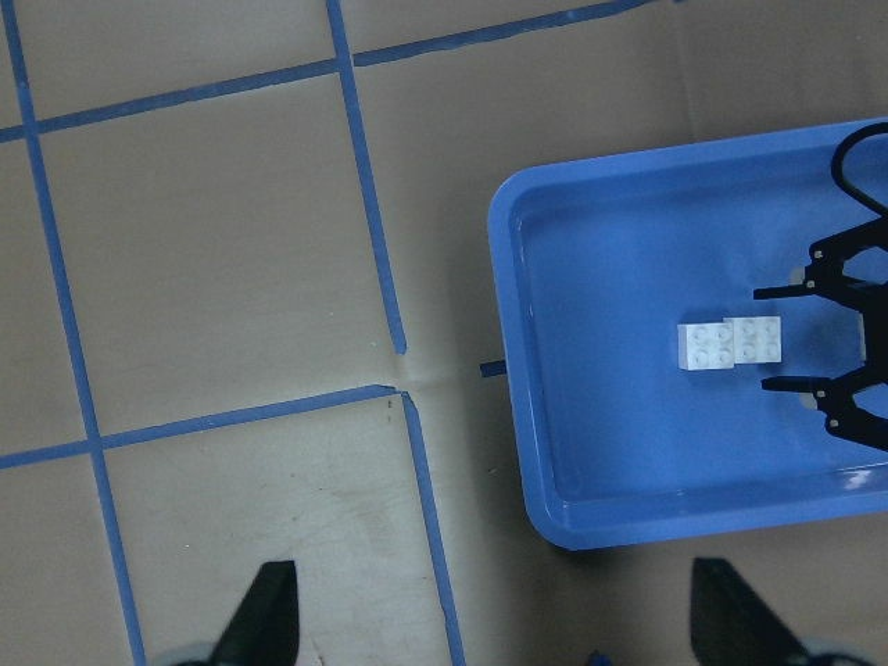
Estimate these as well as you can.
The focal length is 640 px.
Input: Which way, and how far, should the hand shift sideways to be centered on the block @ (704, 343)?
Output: Right: 6.5 in.
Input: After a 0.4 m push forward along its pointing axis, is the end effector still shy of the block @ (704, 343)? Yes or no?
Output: No.
